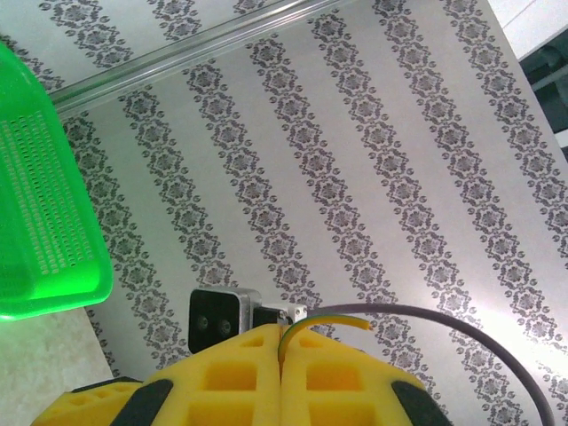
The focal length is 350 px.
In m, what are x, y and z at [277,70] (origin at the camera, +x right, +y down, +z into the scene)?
(-0.001, -0.287, 0.686)

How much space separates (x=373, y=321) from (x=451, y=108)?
0.449 metres

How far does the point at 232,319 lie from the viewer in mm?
205

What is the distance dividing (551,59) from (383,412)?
2663 millimetres

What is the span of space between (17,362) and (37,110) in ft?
1.174

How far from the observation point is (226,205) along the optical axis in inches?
26.45

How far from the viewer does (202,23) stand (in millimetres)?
633

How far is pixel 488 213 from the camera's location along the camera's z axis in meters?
0.685

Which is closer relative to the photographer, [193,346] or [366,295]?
[193,346]

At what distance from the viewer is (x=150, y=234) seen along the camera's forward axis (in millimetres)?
664

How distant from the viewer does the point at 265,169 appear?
26.67 inches

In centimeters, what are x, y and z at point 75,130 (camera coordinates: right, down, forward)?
(-39.0, -16.6, 66.7)

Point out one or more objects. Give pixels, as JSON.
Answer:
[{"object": "yellow cable", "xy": [333, 319]}]

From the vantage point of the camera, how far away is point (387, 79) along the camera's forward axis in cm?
69.3

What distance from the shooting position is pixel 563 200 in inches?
27.01

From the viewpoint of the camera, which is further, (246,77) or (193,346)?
(246,77)

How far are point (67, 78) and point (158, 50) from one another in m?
0.168

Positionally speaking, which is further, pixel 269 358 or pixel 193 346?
pixel 193 346
